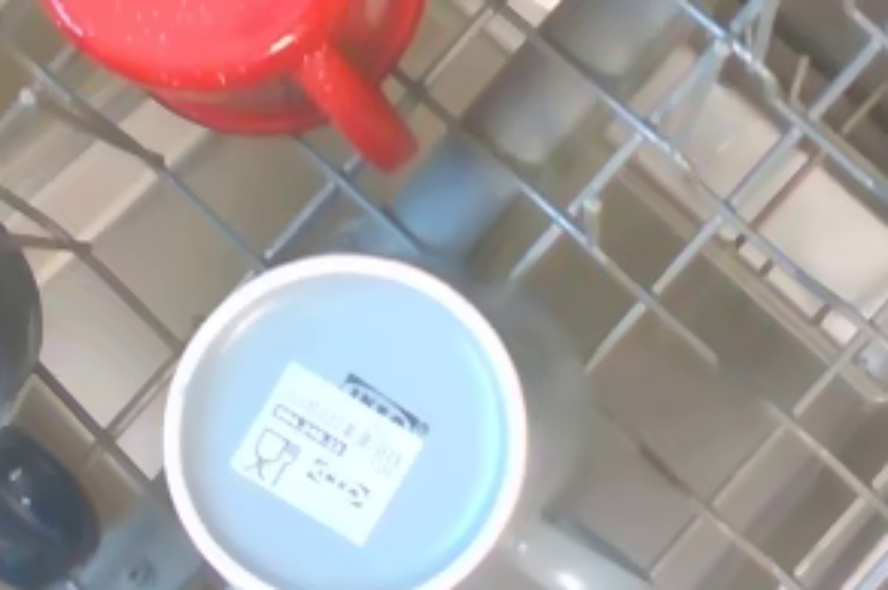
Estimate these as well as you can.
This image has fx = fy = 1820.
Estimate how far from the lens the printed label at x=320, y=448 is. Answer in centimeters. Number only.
37.4
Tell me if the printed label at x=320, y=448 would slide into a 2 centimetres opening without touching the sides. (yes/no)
No.
